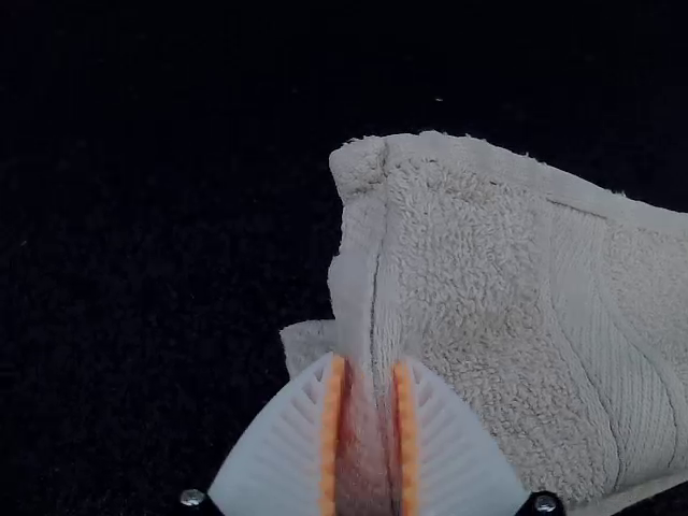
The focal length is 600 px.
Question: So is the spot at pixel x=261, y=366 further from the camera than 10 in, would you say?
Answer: No

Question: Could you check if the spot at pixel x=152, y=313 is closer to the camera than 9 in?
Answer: Yes

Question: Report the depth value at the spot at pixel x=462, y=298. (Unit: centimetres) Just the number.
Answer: 15

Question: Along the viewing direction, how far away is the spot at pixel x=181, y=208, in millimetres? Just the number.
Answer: 199

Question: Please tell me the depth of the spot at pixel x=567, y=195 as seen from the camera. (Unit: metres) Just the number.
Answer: 0.17

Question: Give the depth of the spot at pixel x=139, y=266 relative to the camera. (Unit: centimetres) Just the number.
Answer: 19

